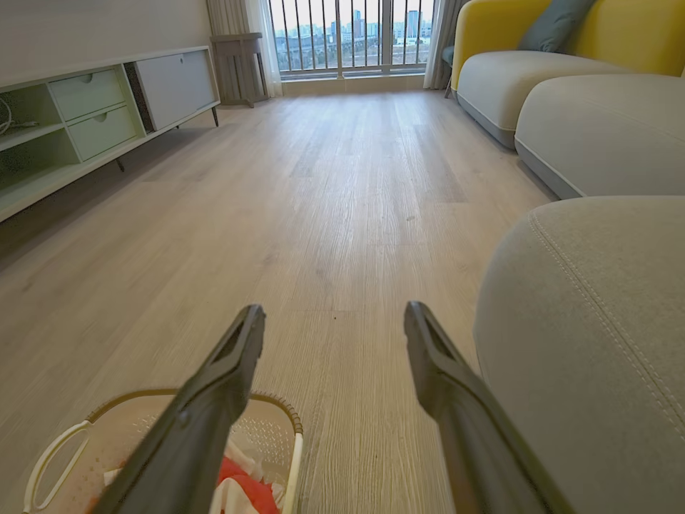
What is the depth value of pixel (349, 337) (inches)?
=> 30.2
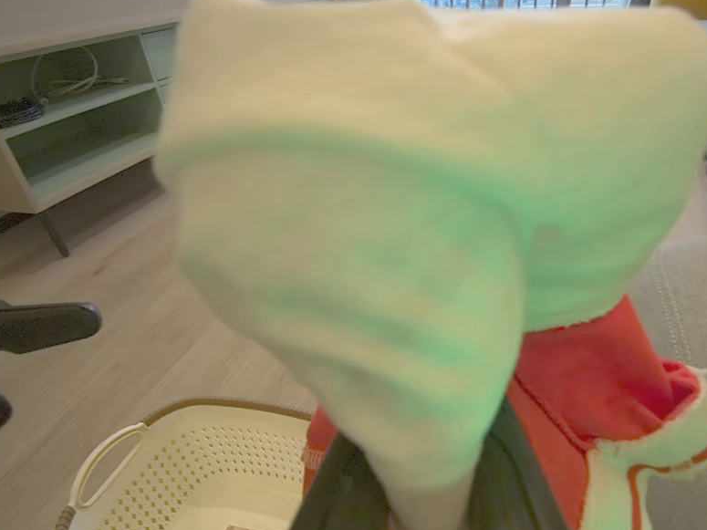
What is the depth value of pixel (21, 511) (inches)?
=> 28.2
